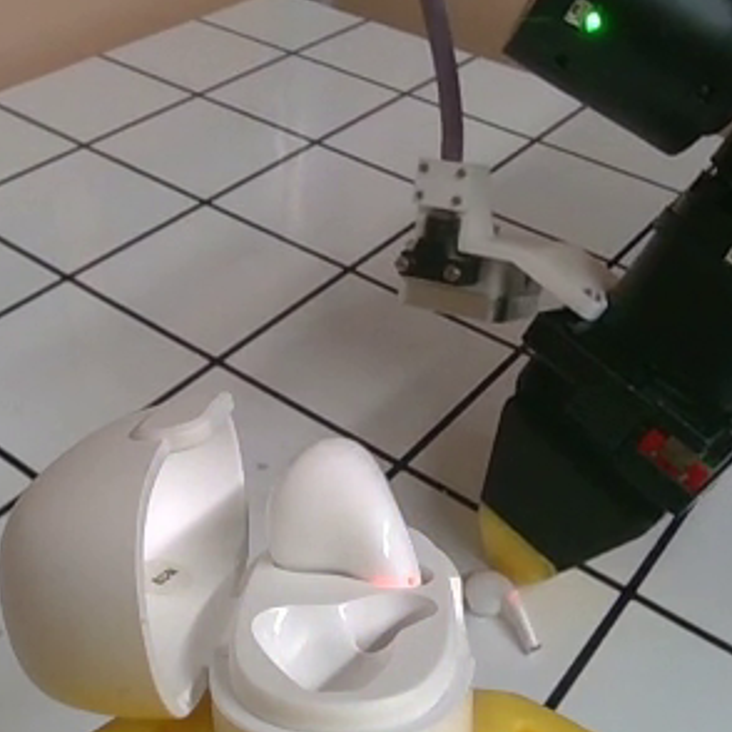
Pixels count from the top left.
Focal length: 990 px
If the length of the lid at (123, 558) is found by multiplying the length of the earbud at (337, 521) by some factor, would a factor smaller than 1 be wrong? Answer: yes
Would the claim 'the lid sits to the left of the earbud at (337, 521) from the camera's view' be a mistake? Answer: no
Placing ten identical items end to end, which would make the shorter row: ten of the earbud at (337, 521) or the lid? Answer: the earbud
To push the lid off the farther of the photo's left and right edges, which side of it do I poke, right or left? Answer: left
